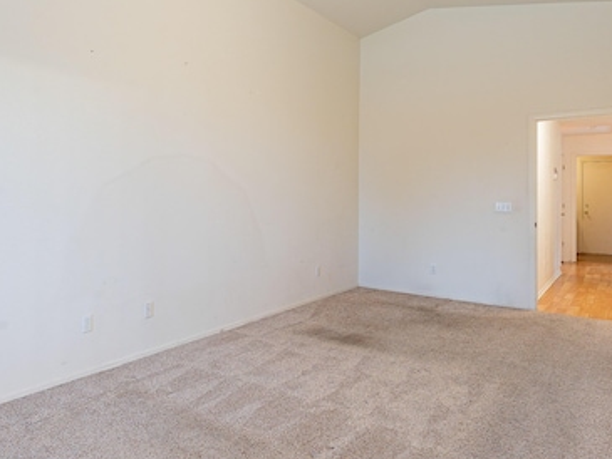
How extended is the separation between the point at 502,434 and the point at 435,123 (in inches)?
162

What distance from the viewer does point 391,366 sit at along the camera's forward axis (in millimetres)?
3829

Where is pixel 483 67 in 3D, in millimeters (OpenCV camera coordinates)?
(1952, -1829, 5888)

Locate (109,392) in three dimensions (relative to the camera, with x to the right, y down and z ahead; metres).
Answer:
(-1.21, 1.00, 3.05)

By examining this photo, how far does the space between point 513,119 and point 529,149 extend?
1.19 feet

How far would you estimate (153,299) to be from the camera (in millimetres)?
3777

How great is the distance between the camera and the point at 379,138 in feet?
21.5

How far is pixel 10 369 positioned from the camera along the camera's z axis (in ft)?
9.32

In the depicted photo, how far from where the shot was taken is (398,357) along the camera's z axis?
4.03m

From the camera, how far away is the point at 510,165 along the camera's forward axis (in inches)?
230

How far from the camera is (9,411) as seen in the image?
8.94 feet

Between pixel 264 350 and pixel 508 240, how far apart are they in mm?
3264

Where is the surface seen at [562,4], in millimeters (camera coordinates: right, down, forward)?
(2587, -2328, 5452)

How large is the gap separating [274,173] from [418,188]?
2.11 m

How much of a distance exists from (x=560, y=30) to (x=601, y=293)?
3334mm

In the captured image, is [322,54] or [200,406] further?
[322,54]

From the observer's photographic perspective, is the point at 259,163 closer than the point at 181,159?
No

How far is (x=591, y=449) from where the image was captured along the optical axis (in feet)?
9.04

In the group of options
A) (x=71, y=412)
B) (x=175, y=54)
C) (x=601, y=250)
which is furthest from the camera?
(x=601, y=250)

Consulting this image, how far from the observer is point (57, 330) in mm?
3083

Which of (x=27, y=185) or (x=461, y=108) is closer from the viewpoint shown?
(x=27, y=185)

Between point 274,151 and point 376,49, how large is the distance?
94.6 inches

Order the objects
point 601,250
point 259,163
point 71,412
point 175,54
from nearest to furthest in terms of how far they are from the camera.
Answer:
point 71,412, point 175,54, point 259,163, point 601,250
